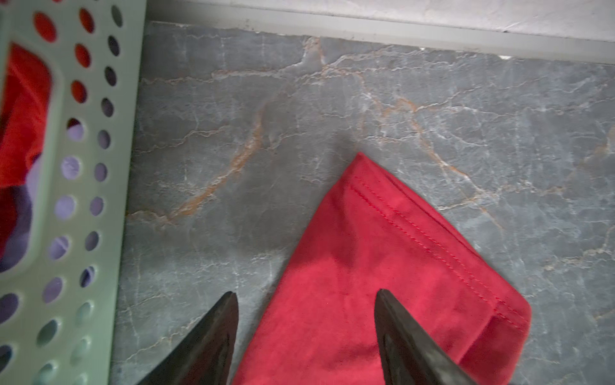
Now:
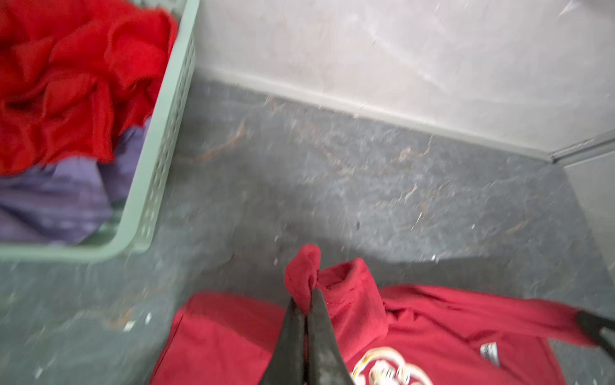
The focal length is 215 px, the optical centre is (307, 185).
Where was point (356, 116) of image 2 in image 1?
[505, 59]
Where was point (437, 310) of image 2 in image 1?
out of view
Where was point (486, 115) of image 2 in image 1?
out of view
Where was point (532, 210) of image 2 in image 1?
out of view
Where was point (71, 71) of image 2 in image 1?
out of view
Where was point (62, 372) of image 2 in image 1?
out of view
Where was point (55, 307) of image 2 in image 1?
out of view
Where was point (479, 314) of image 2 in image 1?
out of view
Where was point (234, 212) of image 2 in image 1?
[254, 320]
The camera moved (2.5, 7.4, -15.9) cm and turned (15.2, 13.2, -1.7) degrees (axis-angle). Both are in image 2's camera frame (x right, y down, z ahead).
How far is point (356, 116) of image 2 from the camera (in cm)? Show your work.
Match in image 1: (505, 59)
Lens distortion: small, but non-square pixels can throw off triangulation
Depth by eye ~ 36.9 cm
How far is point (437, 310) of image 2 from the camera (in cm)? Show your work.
Match in image 1: out of view, so can't triangulate
Depth by eye ~ 26.9 cm
